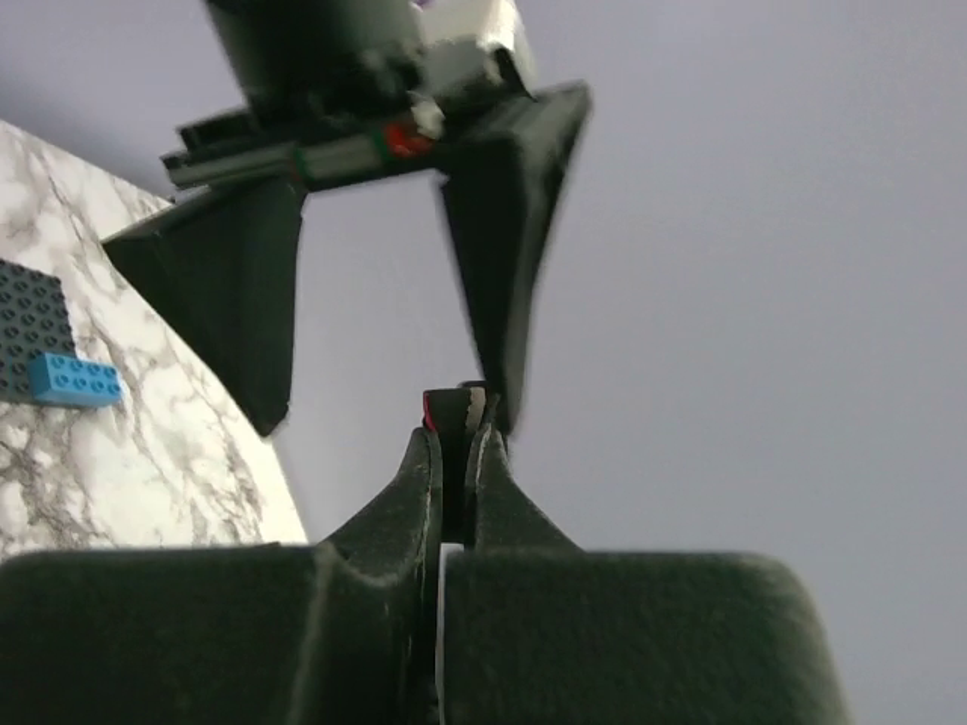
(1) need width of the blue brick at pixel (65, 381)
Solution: approx. 3.8 cm
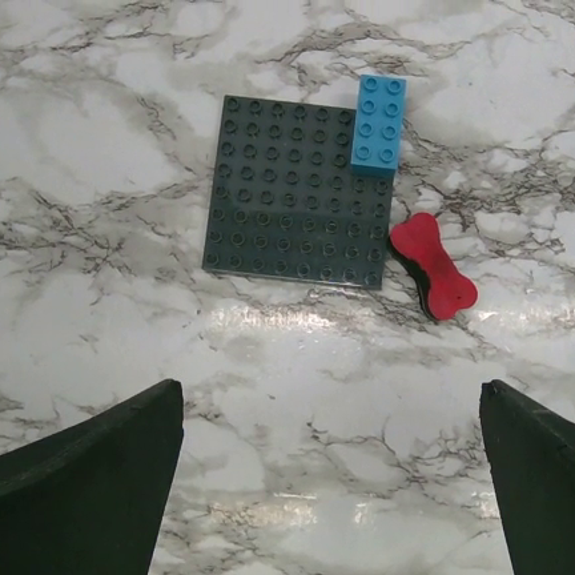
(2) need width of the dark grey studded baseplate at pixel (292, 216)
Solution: approx. 12.7 cm
